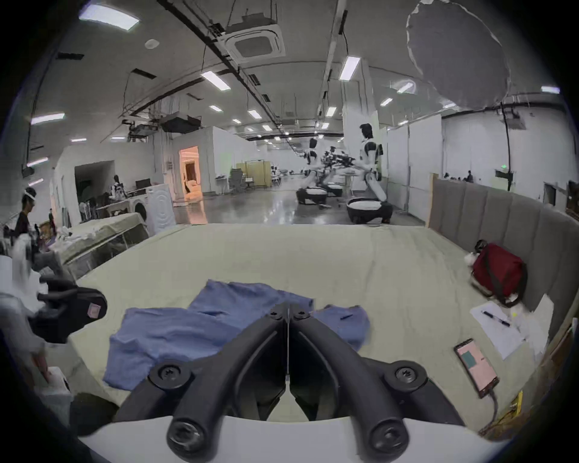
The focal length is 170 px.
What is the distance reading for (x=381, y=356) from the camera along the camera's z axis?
25.4 cm

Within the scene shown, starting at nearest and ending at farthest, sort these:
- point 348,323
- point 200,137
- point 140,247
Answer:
point 348,323
point 140,247
point 200,137

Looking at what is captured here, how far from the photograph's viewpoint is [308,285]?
0.505 metres

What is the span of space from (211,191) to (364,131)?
20.927ft

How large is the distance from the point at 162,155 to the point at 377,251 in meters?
8.385

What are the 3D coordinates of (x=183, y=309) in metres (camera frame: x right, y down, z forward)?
(-0.288, 0.211, 0.376)

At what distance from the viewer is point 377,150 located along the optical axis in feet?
6.653

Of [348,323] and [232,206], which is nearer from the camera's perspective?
[348,323]

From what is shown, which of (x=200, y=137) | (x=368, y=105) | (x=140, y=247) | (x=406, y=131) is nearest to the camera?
(x=140, y=247)

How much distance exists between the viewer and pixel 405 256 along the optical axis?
0.621 m

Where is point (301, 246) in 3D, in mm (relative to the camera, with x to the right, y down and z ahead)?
(56, 66, 790)

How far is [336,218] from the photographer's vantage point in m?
2.845

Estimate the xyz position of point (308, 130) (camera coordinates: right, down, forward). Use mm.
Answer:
(903, -4803, 7175)

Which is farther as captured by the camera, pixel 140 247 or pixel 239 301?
pixel 140 247

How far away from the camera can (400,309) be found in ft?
1.201

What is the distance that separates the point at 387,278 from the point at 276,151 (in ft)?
24.877

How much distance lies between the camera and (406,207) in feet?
9.387

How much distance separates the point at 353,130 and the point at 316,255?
583.6 cm

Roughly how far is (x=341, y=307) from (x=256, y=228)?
2.597ft

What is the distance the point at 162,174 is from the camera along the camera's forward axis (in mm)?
5825

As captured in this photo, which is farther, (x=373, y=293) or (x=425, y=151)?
(x=425, y=151)

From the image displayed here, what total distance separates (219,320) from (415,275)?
634 millimetres

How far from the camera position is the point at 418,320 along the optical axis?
0.313 m
